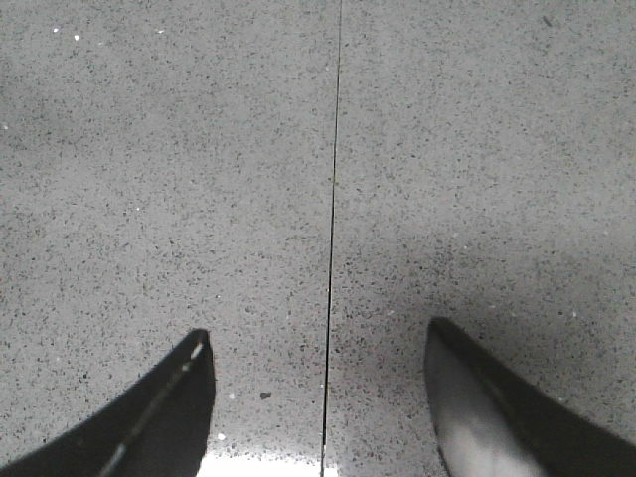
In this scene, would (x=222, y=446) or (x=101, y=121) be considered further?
(x=101, y=121)

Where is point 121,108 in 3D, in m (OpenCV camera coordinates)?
(-0.160, -0.098, 0.407)

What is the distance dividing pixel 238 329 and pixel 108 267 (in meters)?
0.11

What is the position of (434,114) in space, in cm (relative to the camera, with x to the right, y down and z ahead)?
(9.4, -8.8, 38.6)

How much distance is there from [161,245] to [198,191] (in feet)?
0.16

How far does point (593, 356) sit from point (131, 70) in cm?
41.3

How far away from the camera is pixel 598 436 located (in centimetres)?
6.8

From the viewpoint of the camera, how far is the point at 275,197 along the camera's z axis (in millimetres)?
373

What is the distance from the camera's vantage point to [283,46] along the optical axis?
41.6cm

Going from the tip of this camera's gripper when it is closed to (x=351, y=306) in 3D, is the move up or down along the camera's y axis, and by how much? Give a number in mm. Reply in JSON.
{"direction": "down", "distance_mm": 24}

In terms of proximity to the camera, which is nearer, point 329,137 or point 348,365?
point 348,365

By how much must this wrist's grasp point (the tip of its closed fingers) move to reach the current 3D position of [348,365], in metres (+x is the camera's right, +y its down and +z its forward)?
(0.020, 0.061, 0.214)

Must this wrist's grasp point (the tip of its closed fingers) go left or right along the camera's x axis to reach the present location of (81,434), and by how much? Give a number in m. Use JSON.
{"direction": "left", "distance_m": 0.037}

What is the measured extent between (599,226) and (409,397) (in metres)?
0.18

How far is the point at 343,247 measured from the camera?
0.36m

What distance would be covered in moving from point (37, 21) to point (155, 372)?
18.29 inches

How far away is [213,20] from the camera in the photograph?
430 millimetres

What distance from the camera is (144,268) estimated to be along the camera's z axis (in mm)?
362

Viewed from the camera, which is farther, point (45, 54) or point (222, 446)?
point (45, 54)

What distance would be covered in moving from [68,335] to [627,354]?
0.38m

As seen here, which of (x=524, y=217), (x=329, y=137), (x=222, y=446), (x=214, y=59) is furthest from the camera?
(x=214, y=59)

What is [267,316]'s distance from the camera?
345 mm

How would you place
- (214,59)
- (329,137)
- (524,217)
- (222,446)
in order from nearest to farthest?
(222,446)
(524,217)
(329,137)
(214,59)

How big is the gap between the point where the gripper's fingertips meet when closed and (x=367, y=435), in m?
0.23

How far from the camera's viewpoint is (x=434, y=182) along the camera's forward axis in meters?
0.37

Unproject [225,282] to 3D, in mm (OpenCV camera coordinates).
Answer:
(-65, 40, 354)

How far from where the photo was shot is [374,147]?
14.97 inches
